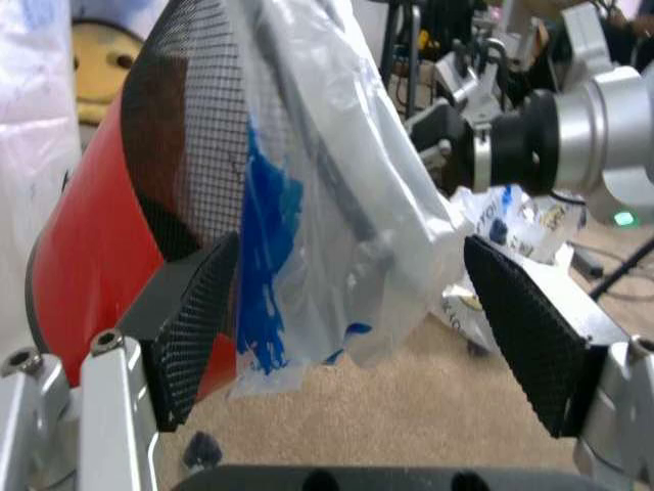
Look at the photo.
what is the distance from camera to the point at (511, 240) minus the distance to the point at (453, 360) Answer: 121 millimeters
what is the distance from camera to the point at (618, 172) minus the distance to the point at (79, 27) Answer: -85 millimeters
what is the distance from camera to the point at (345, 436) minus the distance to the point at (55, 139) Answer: 244 millimeters
